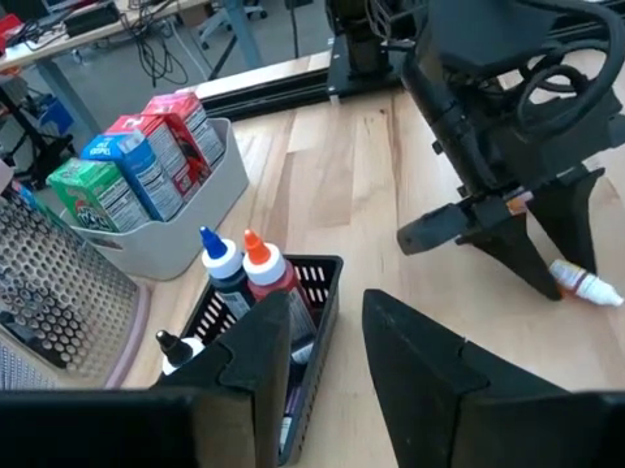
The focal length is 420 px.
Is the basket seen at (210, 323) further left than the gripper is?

Yep.

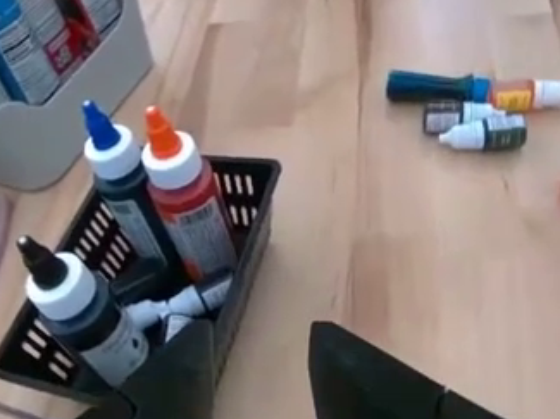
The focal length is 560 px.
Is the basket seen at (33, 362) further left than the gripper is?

Yep.

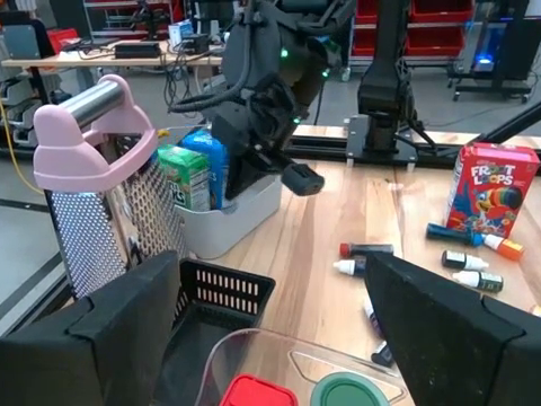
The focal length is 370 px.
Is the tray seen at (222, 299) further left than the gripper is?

Yep.

